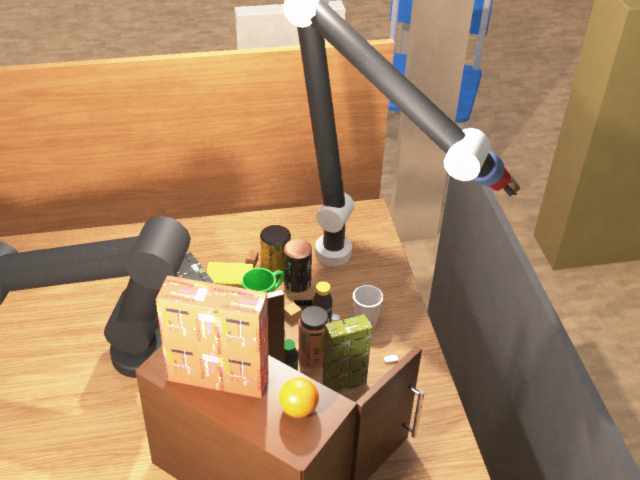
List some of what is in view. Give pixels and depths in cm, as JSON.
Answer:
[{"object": "can", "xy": [273, 247], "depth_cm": 206.9}, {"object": "jar", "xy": [312, 336], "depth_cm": 185.4}]

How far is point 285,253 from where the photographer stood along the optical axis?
2.03 metres

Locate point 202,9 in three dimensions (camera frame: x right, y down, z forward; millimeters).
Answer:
(-684, -1342, 5063)

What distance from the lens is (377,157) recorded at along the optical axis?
7.794 feet

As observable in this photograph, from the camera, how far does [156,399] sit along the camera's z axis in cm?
156.0

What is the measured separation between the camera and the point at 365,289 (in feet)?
6.54

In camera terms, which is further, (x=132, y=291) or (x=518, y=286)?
(x=518, y=286)

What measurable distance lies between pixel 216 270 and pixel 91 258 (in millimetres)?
461

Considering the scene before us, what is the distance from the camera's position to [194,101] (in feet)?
7.05

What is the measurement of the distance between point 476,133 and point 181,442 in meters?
0.80

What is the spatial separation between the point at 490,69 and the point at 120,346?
10.899 ft

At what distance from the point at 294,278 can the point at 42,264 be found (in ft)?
1.97

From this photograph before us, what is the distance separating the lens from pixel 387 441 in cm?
170.5

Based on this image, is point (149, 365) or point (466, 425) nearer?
point (149, 365)

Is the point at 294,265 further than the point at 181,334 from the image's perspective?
Yes

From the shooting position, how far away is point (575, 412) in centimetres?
173.9

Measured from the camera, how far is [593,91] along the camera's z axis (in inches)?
119.29

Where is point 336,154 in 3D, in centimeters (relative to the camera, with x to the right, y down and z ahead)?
(3.8, -19.5, 198.4)
